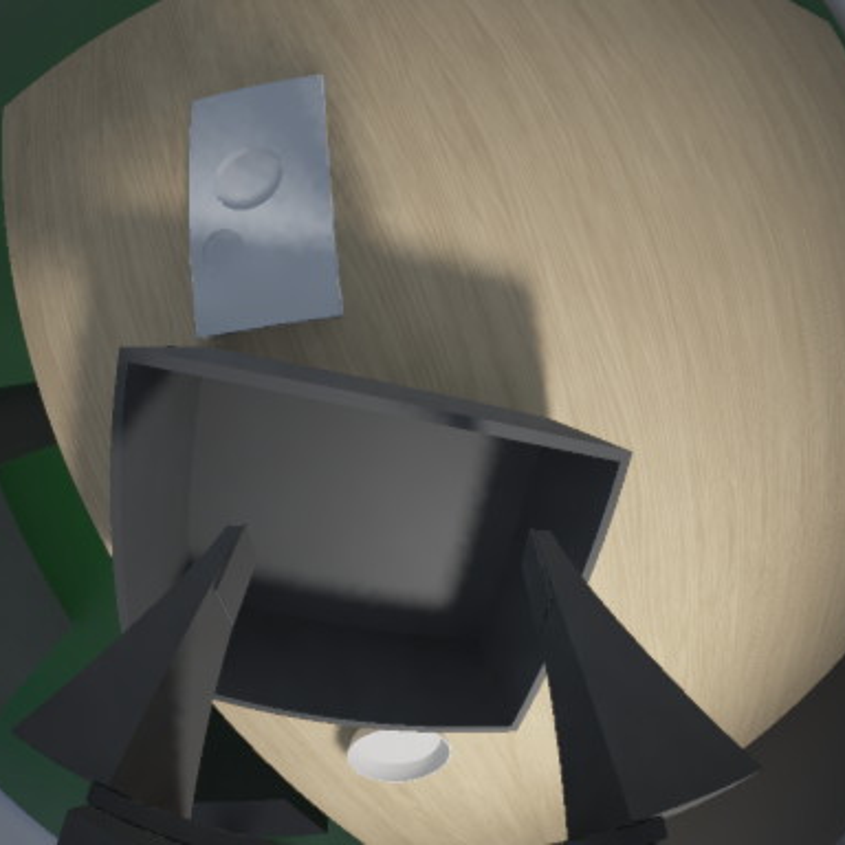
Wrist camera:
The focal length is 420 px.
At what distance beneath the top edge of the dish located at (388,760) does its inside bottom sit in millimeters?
18
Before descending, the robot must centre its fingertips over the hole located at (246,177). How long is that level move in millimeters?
185
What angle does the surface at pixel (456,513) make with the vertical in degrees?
90
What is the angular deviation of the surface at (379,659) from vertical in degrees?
0
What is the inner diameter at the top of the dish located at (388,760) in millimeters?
85
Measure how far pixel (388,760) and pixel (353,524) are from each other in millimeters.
249
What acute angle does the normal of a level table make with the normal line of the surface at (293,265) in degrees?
0
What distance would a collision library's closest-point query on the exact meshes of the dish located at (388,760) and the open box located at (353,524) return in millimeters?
81
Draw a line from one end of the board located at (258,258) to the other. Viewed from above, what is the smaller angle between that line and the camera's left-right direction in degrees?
84
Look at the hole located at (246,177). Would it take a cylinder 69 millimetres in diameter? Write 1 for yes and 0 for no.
0
